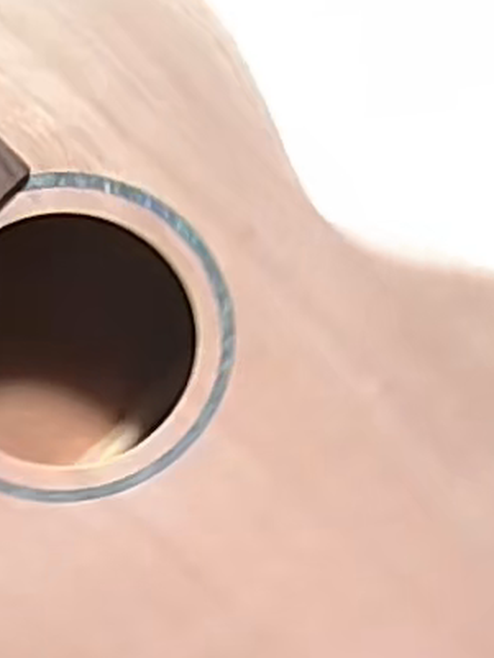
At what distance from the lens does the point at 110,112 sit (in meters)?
0.205

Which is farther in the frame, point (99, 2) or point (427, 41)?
point (427, 41)

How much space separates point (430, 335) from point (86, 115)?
97 millimetres

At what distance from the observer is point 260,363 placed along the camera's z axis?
22.8 cm

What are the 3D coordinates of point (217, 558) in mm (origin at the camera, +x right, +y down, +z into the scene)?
(-7, 58, 239)

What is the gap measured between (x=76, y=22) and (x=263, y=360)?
0.085 metres

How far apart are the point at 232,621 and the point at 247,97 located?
0.424 ft

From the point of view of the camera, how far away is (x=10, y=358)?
28.7cm

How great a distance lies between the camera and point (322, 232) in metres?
0.222

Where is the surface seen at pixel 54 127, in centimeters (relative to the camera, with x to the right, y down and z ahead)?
(-4.0, -4.2, 20.3)

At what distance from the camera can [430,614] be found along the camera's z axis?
25.6 centimetres

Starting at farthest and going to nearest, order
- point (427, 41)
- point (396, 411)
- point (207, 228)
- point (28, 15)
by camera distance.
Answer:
point (427, 41), point (396, 411), point (207, 228), point (28, 15)

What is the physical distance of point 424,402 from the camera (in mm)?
242

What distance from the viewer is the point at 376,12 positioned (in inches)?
19.96

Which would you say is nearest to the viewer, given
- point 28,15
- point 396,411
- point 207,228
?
point 28,15

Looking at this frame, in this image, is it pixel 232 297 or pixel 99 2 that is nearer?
pixel 99 2

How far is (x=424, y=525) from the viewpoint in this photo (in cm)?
25.0

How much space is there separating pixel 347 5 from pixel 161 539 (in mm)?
356

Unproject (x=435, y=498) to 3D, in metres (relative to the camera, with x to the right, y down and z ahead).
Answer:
(0.049, 0.044, 0.249)

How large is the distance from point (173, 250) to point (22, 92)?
0.046 m

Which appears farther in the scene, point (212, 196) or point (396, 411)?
point (396, 411)

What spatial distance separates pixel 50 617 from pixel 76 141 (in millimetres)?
113

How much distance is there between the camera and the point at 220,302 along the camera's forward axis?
0.727 ft
